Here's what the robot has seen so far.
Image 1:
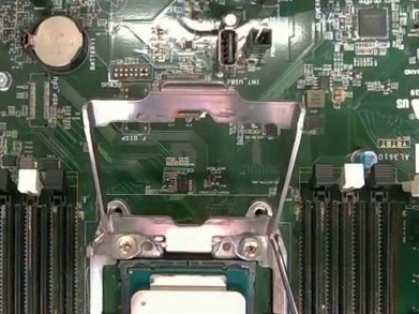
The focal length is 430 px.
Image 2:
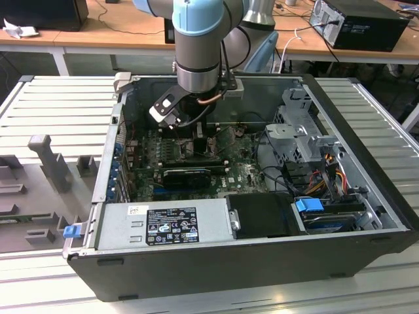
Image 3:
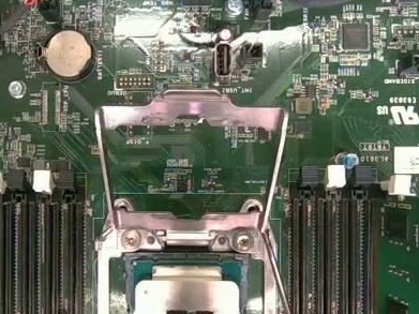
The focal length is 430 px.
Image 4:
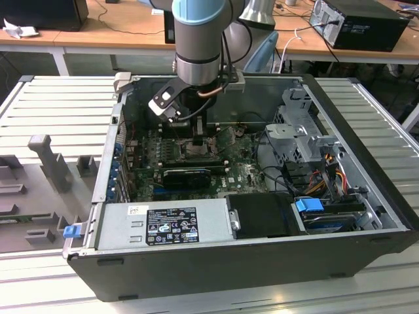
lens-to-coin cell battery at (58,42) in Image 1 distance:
15.9 cm
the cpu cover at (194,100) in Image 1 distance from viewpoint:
16.5 cm
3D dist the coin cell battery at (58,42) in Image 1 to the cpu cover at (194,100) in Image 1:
5.7 cm
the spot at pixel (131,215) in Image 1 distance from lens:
16.3 cm
